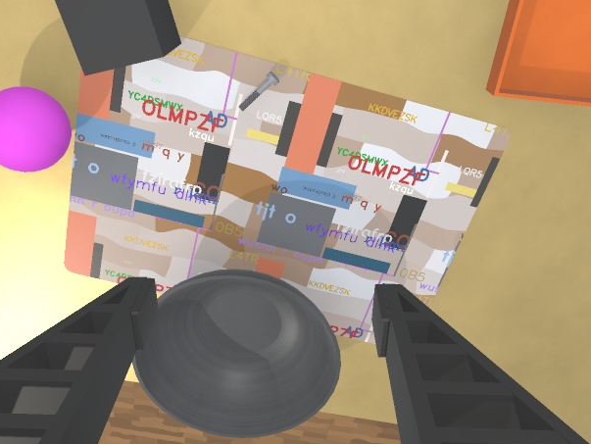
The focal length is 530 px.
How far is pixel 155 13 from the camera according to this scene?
31.4 cm

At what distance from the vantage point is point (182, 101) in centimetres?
37.6

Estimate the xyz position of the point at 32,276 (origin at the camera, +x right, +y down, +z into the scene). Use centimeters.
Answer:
(-22.0, 4.6, 44.7)

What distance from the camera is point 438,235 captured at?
1.379 feet

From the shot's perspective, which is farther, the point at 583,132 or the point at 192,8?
the point at 583,132

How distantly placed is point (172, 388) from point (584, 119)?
379 mm

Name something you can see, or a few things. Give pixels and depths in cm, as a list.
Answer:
- ball (24, 129): 33.3 cm
- bolt (260, 90): 36.4 cm
- bowl (238, 355): 47.4 cm
- cube (117, 23): 30.5 cm

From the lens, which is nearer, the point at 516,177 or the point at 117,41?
the point at 117,41

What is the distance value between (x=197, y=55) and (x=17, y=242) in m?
0.217

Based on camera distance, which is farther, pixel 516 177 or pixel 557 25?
pixel 516 177

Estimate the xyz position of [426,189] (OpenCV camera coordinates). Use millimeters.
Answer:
(99, -24, 403)

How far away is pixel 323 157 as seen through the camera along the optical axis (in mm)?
393

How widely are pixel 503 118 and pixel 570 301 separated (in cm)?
17.6

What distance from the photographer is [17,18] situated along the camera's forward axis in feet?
1.159

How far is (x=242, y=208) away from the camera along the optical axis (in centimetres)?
41.3

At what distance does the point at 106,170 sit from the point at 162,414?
4.532 feet

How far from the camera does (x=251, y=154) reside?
0.393 metres

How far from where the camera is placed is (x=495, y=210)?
1.345 ft
